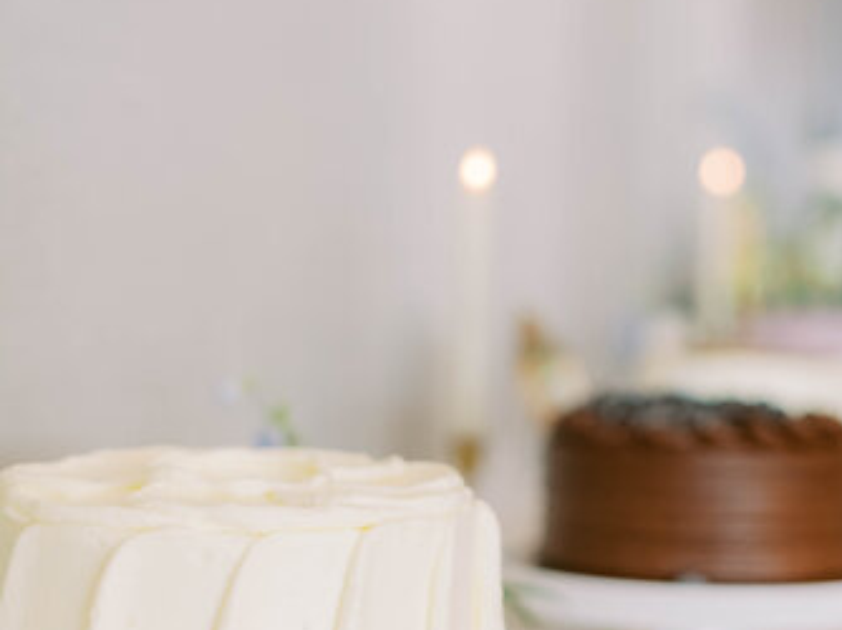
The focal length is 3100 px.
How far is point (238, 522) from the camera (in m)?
1.494
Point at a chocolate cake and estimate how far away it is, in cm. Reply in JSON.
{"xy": [702, 492], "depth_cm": 208.0}
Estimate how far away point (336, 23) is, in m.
2.351
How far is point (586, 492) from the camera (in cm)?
212.3
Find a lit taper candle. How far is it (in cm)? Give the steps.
Pixel: (472, 308)
Edge pixels: (467, 475), (477, 147)
Apparent size = √((477 − 467)² + (475 − 147)²) = 328 px
Actual size ≈ 24.5 cm
Distance = focal length × actual size / apparent size = 3100 × 24.5 / 328 = 231.6 cm
